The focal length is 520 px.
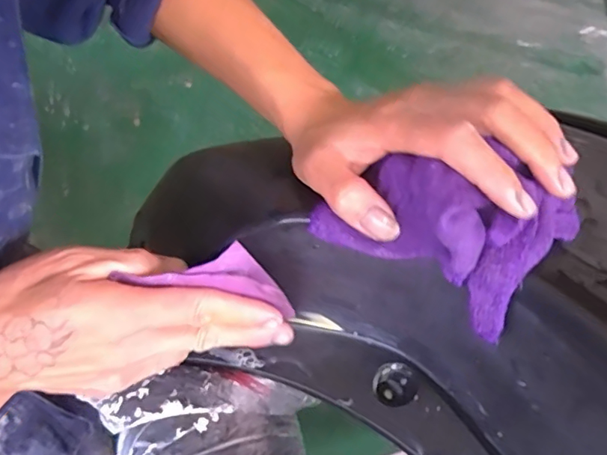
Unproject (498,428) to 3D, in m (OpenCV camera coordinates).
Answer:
(0.104, 0.107, 0.276)

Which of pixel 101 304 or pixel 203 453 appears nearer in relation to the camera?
pixel 101 304

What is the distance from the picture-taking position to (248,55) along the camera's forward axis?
0.348 metres

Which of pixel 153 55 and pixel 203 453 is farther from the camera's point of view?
pixel 153 55

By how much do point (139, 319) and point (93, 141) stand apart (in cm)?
181.9

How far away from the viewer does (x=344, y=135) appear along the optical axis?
290 millimetres

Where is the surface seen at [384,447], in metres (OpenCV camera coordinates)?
(0.177, 0.482, 1.133)

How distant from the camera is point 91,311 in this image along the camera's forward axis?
0.882 ft

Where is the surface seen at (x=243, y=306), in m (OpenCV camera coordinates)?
(-0.035, 0.046, 0.299)

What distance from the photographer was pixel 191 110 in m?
2.149

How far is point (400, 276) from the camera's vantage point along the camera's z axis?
0.291 metres

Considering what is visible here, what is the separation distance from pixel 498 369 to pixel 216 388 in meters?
0.171

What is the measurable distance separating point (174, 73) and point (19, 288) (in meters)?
2.071

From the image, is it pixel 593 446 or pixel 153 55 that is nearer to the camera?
pixel 593 446

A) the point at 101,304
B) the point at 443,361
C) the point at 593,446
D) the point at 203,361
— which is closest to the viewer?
the point at 593,446

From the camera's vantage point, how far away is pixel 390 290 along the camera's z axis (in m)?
0.300

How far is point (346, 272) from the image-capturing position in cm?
30.4

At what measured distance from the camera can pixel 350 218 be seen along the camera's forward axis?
0.896 feet

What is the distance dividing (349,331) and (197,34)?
0.229 meters

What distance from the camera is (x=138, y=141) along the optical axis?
1998mm

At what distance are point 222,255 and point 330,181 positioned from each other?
72mm

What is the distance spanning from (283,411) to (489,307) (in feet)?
0.547

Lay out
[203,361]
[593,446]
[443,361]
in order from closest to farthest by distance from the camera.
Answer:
[593,446], [443,361], [203,361]
